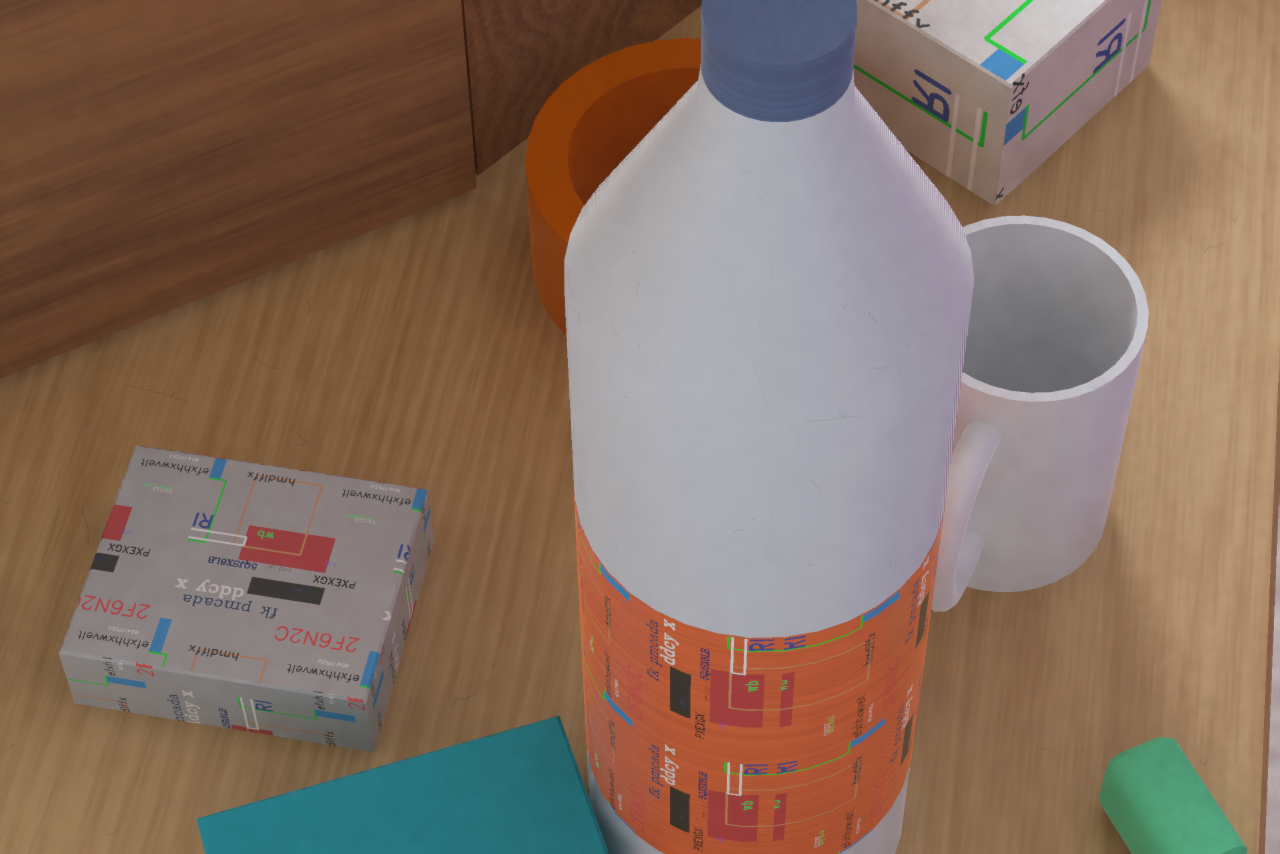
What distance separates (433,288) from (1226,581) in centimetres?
26.5

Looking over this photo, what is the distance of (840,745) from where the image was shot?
2.271 ft

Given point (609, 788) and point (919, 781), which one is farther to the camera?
point (919, 781)

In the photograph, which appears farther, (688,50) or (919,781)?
(688,50)

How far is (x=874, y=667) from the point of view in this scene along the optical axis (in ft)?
2.203

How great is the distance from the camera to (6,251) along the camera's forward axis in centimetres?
84.4

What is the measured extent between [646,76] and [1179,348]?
189 mm

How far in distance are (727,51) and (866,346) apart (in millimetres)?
74

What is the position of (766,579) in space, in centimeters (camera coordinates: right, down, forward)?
(2.8, 3.4, 62.5)

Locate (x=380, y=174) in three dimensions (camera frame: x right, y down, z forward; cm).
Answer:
(-8.2, -8.0, 90.0)

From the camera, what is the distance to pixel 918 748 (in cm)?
80.4

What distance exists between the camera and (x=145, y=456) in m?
0.833

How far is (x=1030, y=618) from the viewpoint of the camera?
830 millimetres

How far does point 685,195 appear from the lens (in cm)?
56.8

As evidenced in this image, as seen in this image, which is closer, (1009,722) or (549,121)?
(1009,722)

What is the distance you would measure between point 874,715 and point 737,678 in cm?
4.9

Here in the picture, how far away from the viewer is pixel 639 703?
688 millimetres
